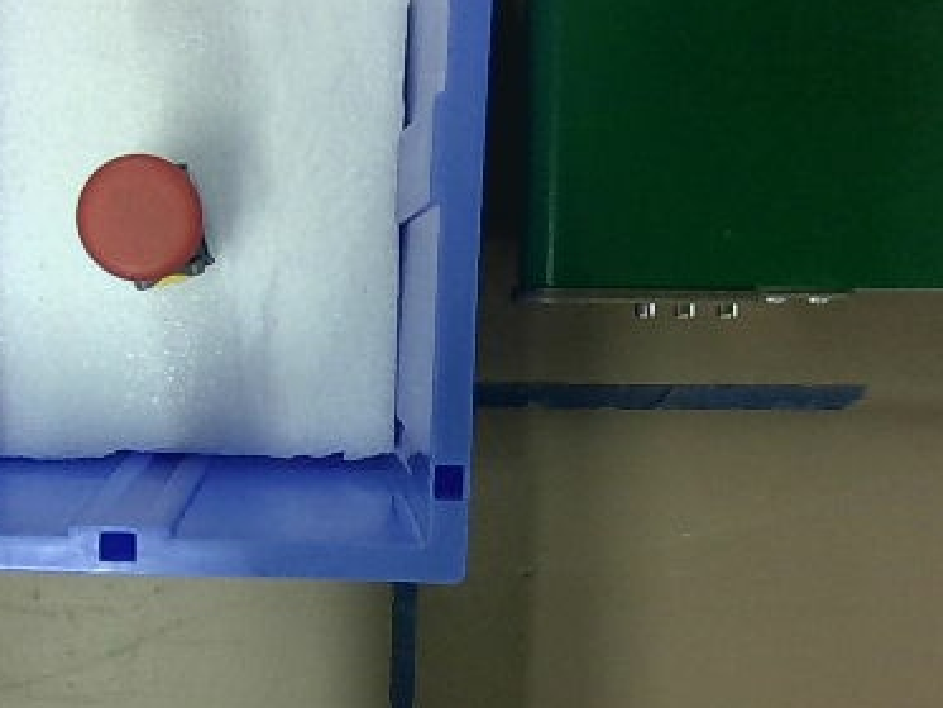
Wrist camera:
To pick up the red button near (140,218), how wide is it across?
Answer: Around 3.7 cm.
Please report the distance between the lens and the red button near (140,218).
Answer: Around 35.1 cm.
